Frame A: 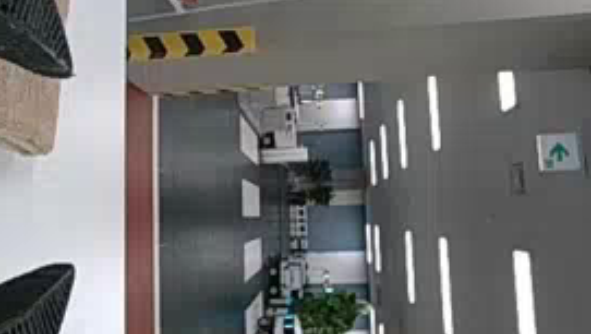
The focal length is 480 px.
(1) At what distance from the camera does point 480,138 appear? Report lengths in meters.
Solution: 4.9
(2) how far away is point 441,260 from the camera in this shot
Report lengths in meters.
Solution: 6.4
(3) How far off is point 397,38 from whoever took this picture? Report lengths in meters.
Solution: 2.3
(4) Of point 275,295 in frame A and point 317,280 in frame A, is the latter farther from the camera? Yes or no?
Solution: yes
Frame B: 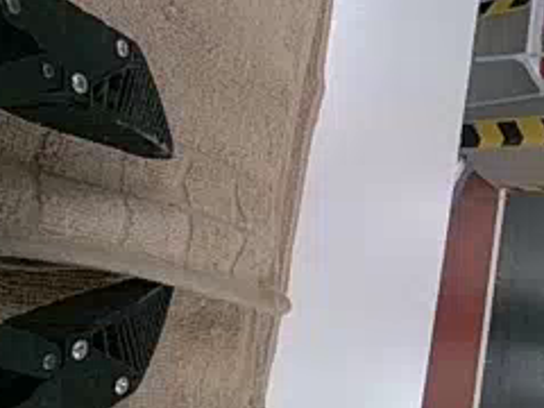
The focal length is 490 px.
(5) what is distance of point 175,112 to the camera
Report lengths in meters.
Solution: 0.2
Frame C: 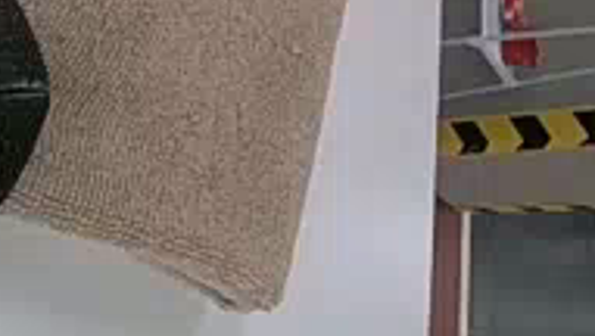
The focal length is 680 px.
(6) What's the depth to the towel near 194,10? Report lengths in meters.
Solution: 0.2
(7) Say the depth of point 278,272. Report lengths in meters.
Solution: 0.3
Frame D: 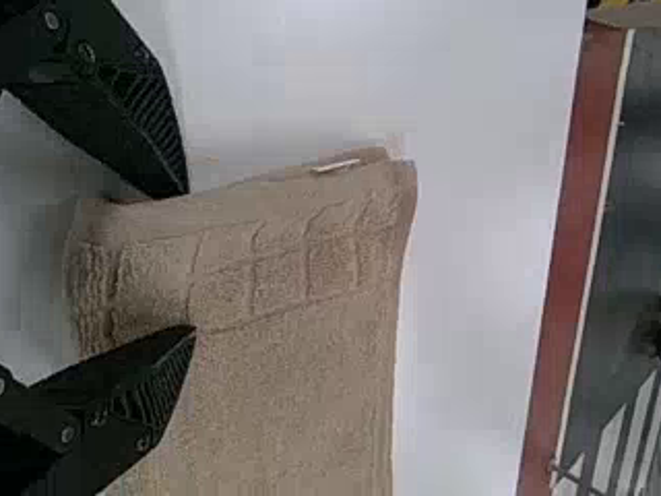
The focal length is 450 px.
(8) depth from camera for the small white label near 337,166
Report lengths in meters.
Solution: 0.2
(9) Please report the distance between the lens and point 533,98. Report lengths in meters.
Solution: 0.3
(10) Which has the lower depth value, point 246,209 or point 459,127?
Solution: point 246,209
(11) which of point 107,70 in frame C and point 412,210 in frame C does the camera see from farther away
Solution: point 412,210 in frame C
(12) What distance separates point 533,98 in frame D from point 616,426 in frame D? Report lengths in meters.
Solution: 4.8
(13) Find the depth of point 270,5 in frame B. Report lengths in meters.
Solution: 0.3
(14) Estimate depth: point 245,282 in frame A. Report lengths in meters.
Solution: 6.6
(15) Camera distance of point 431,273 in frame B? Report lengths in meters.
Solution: 0.4
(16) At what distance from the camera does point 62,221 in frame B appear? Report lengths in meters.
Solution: 0.2
